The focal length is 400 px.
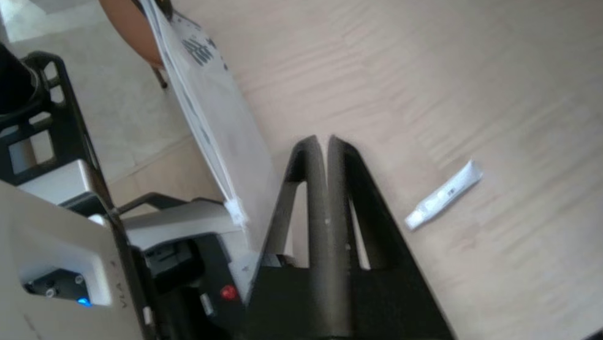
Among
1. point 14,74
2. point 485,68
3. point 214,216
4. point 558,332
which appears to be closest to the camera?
point 558,332

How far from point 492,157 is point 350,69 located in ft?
0.444

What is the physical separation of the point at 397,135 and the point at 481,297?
0.129 metres

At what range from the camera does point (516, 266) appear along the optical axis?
10.64 inches

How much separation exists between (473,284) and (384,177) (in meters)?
0.096

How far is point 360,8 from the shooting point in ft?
1.220

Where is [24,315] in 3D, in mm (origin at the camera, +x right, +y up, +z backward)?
(-204, -107, -285)

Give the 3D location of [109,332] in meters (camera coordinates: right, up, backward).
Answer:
(-0.196, -0.166, -0.399)

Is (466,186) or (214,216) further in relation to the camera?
(214,216)

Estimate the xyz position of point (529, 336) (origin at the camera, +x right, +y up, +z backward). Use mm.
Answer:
(146, -106, -257)

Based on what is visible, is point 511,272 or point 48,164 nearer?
point 511,272

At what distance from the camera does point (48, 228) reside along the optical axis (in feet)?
1.217

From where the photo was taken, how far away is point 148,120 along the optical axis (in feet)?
4.404

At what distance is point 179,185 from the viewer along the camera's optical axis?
4.006ft

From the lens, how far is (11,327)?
0.268 metres

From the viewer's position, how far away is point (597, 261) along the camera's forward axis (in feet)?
0.864

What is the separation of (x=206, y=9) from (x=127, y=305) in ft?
1.144

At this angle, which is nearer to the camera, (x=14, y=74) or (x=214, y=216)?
(x=14, y=74)

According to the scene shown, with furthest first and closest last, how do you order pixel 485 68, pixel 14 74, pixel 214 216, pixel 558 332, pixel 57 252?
pixel 214 216 > pixel 14 74 > pixel 57 252 > pixel 485 68 > pixel 558 332

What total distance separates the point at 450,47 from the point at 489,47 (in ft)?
0.103

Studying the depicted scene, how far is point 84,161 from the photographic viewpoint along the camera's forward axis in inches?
21.25

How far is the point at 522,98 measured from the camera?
0.309 m

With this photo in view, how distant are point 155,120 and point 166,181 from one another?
0.239m
